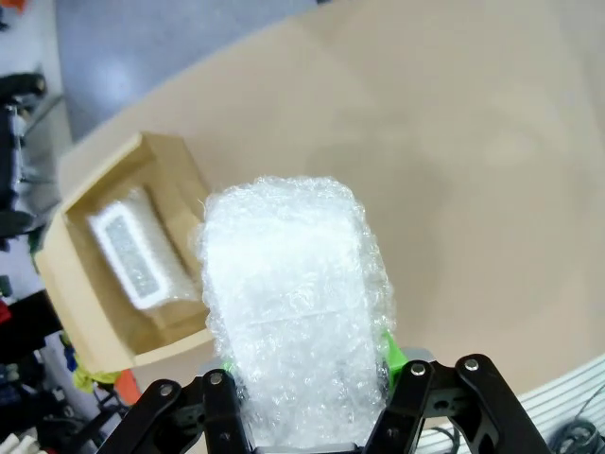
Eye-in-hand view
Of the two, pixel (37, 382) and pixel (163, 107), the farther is pixel (37, 382).
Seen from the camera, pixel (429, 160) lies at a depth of 37.5 centimetres.
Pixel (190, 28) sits 130.0 centimetres from the camera.
